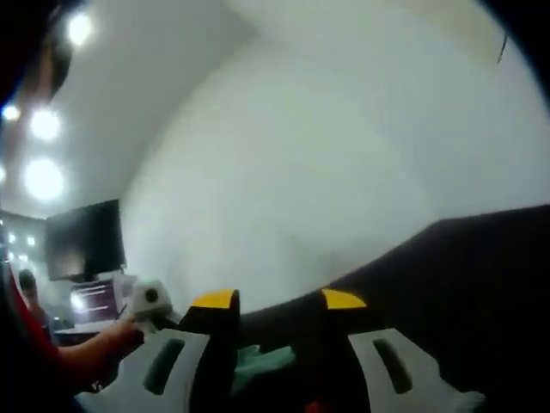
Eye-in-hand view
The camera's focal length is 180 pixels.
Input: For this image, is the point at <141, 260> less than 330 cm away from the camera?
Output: Yep.
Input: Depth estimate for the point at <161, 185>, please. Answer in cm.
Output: About 120.6 cm.
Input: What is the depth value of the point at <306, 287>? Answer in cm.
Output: Approximately 64.1 cm.
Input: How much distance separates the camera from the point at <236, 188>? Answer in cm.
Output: About 83.6 cm.
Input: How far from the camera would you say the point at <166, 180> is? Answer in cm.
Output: The point at <166, 180> sits about 117.9 cm away.
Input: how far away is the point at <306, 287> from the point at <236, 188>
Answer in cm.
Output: roughly 53.2 cm
